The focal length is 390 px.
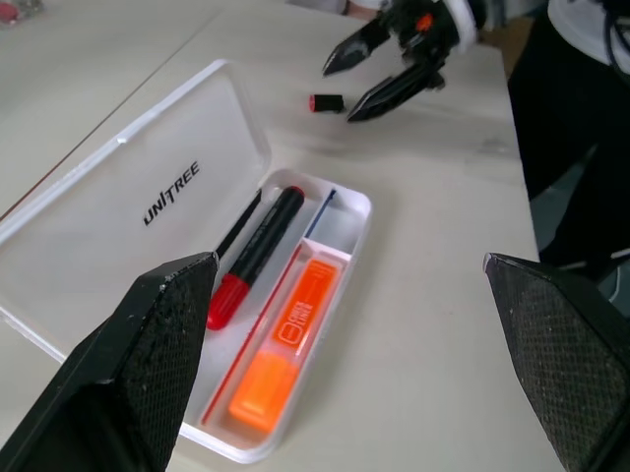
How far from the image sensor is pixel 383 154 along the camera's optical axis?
364 millimetres

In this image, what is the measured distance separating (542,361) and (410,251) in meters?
0.223

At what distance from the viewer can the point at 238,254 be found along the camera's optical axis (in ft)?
0.907

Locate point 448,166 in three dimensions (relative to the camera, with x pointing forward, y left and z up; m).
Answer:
(0.366, -0.126, 0.067)

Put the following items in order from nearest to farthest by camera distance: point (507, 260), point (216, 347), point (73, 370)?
point (73, 370) < point (507, 260) < point (216, 347)

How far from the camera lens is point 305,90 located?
417mm

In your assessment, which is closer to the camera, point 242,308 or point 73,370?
point 73,370

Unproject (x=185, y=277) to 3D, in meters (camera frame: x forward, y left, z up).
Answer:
(0.080, 0.026, -0.008)

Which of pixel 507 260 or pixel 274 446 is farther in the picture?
pixel 274 446

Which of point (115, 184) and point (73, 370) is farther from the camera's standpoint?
point (115, 184)

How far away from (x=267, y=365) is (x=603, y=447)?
0.175 meters

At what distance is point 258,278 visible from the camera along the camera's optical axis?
0.872ft

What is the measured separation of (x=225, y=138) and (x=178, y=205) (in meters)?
0.064

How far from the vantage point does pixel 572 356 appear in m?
0.067

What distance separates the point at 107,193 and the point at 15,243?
4.6 centimetres

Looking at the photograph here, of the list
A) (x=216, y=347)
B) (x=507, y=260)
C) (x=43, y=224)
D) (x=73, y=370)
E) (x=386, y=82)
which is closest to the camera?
(x=73, y=370)

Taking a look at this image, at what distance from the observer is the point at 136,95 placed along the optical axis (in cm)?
38.1

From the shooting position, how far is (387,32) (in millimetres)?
334

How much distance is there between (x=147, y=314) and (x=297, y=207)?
235mm

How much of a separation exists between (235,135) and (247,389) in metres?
0.170

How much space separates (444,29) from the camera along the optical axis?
0.967 ft

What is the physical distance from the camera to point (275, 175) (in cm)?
31.6

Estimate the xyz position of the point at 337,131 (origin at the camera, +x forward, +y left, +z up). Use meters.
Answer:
(0.377, -0.022, 0.103)
